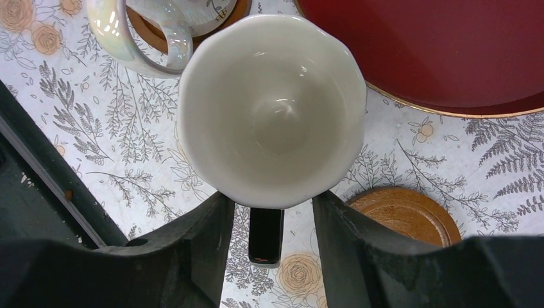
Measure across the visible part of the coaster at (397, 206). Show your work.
Physical size: about 8.3 cm
Edges: (364, 192), (460, 236)
Size in the image = sqrt((460 - 364)^2 + (236 - 192)^2) = 106 px
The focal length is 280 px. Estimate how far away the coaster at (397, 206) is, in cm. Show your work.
Distance = focal length * physical size / size in the image = 280 * 8.3 / 106 = 21.9 cm
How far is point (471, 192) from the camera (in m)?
0.23
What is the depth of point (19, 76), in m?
0.26
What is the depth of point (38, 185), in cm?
26.6
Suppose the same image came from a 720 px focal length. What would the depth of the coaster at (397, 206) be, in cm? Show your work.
Distance = focal length * physical size / size in the image = 720 * 8.3 / 106 = 56.4 cm
